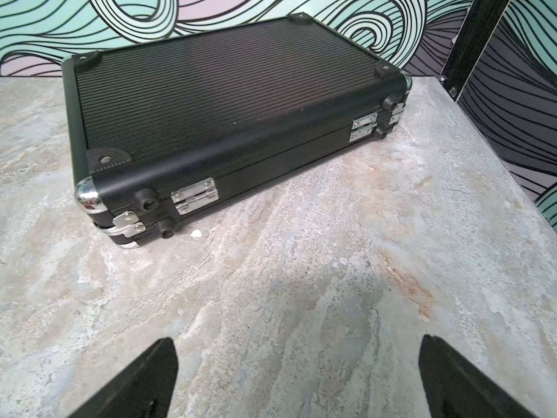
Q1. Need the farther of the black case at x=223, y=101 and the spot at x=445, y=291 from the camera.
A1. the black case at x=223, y=101

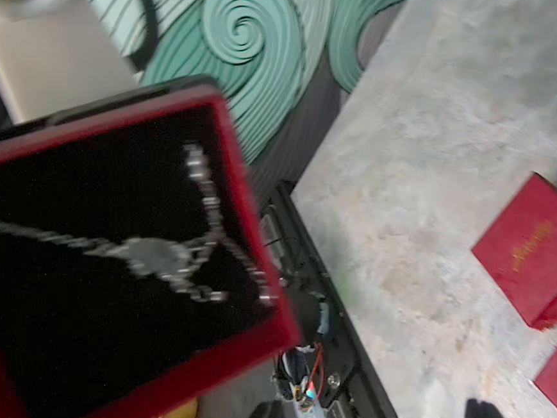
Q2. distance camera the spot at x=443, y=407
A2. 370 mm

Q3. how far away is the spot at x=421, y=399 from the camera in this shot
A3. 393 mm

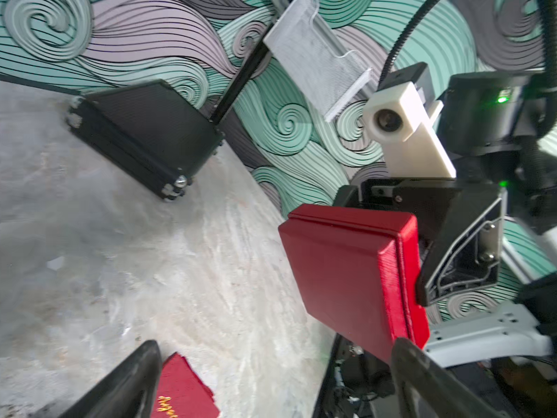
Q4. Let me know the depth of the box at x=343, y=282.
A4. 148 mm

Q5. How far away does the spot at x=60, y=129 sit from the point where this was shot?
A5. 384 mm

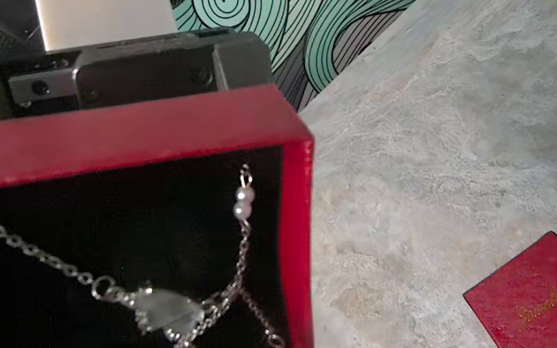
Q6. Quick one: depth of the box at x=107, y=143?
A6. 83 mm

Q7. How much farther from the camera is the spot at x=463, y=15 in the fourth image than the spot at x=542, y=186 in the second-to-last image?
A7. 403 mm

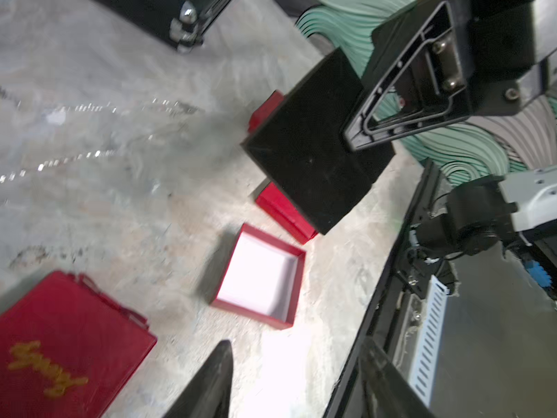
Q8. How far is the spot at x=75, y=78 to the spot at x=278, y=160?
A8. 285 mm

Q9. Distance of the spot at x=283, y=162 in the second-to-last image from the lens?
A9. 97 mm

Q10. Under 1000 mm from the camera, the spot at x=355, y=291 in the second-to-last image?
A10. yes

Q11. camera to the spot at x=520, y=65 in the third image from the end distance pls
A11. 522 mm

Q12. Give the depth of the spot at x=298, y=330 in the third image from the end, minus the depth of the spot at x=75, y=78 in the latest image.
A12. 215 mm

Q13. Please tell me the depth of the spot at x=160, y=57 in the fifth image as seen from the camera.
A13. 345 mm

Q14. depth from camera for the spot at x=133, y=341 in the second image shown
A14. 143 mm

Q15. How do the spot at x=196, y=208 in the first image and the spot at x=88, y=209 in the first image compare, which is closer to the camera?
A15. the spot at x=88, y=209 in the first image

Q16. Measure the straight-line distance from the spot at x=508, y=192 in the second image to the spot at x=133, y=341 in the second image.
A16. 354 mm

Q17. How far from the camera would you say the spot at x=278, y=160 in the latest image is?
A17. 136 mm

